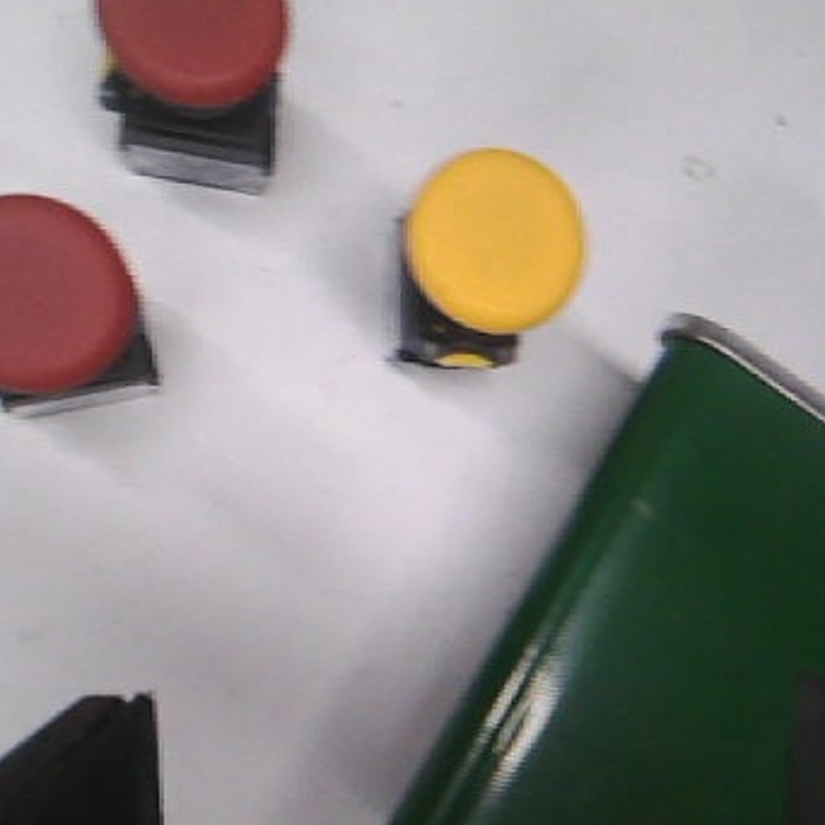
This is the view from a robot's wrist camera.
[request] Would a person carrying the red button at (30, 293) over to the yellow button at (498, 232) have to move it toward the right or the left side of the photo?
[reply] Right
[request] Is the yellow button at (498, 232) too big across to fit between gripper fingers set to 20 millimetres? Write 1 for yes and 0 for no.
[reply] 1
